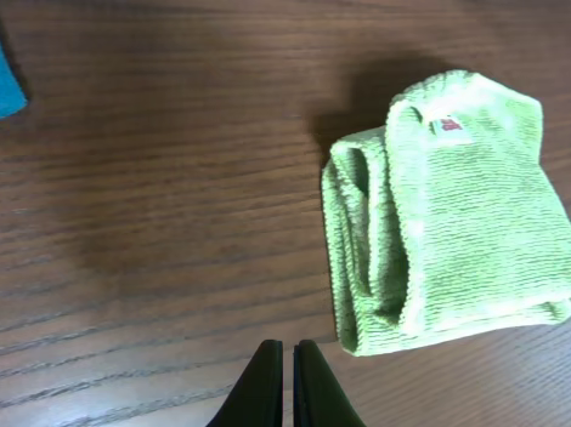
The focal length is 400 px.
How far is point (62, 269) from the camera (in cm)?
16.0
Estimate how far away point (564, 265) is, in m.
0.19
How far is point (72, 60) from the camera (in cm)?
16.4
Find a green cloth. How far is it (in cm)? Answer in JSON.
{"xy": [461, 262], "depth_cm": 17.6}
